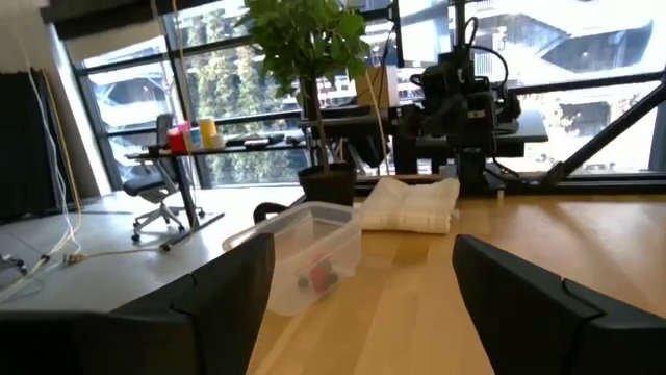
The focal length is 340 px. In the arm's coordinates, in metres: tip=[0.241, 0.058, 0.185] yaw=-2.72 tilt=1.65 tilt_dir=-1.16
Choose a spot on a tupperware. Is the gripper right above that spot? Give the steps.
Tupperware: pixel (307, 255)
Spot straight below the gripper: below the picture
Offset right in the picture: about -0.055 m
Offset up in the picture: about 0.245 m
Picture right, in the arm's axes = (cos(yaw), sin(yaw)) = (cos(-2.72), sin(-2.72)) = (-0.912, -0.409)
Picture up, in the arm's axes = (-sin(yaw), cos(yaw)) = (0.409, -0.912)
Move = offset right * picture right + offset up * picture up = -0.055 * (-0.912, -0.409) + 0.245 * (0.409, -0.912) = (0.150, -0.201) m
Target = tip + move = (0.241, 0.058) + (0.150, -0.201) = (0.391, -0.143) m
Distance to move = sqrt(0.150^2 + (-0.201)^2) = 0.251 m
Lined up (within 0.02 m)? 0.251 >= 0.02, so no
